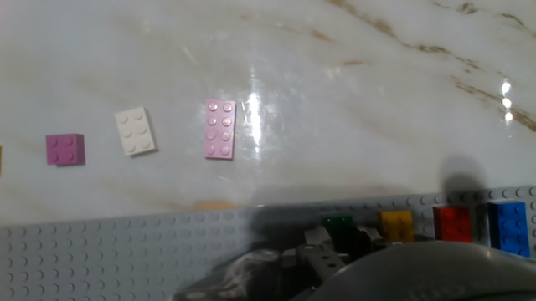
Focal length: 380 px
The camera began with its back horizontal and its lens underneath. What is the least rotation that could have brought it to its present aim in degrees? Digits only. 4
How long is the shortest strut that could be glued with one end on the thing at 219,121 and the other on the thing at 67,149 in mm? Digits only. 65
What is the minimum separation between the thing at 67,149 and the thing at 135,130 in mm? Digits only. 20
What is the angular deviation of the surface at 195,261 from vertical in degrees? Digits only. 89
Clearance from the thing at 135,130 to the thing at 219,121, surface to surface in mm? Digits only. 26
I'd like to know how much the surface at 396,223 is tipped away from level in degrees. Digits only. 2
